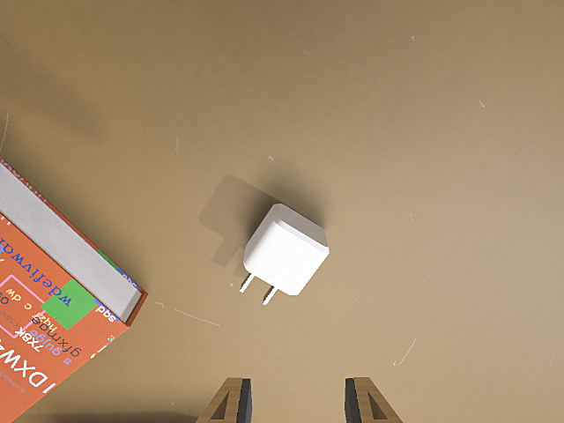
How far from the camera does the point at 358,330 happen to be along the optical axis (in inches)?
9.46

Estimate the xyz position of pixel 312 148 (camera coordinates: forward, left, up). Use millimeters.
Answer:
(208, -14, 29)

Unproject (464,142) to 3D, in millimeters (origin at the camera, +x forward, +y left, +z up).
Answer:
(206, -83, 31)

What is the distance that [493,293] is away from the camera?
232 mm

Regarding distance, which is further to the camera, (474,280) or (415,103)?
(474,280)

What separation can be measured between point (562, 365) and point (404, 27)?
198mm

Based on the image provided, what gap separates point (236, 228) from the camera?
0.726 ft

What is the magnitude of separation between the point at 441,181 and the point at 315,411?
0.483 ft

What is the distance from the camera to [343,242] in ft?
0.733

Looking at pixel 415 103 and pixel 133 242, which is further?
pixel 133 242

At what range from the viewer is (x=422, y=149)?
0.207m

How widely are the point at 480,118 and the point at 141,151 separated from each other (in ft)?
0.505

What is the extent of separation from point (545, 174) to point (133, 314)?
0.203 m

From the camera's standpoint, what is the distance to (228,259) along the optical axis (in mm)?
227

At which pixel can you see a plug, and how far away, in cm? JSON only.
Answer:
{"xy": [285, 251], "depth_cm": 19.6}

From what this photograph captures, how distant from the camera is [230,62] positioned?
19.5 centimetres

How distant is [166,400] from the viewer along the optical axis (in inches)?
10.12
